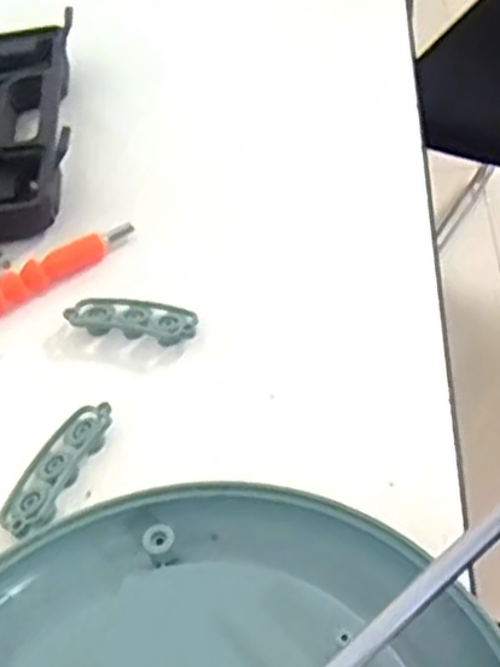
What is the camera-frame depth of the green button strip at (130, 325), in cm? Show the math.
Opposite edges: (64, 311), (197, 330)
Physical span across the view: about 6.9 cm
Apparent span = sqrt((197 - 64)^2 + (330 - 311)^2) = 134 px
Focal length: about 860 px
Distance = focal length * physical span / apparent span = 860 * 6.9 / 134 = 44.3 cm
